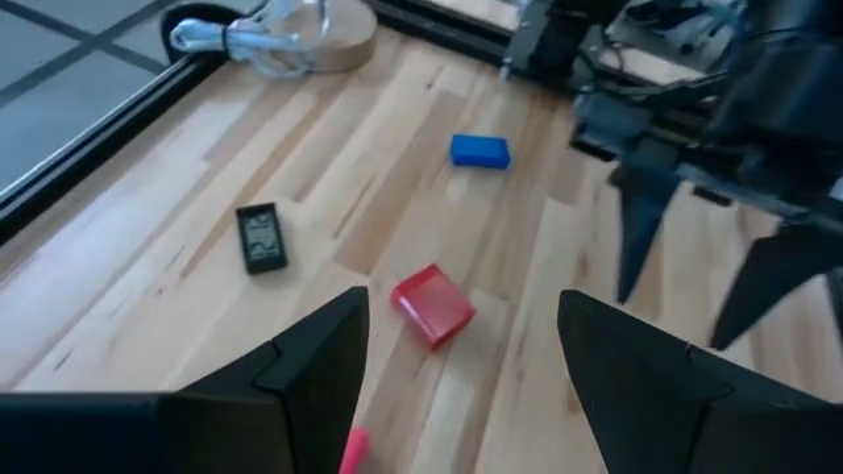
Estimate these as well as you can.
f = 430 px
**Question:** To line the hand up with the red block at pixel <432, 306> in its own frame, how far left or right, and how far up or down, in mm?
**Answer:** left by 4 mm and down by 111 mm

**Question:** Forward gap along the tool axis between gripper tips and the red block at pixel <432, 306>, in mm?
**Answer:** 208 mm

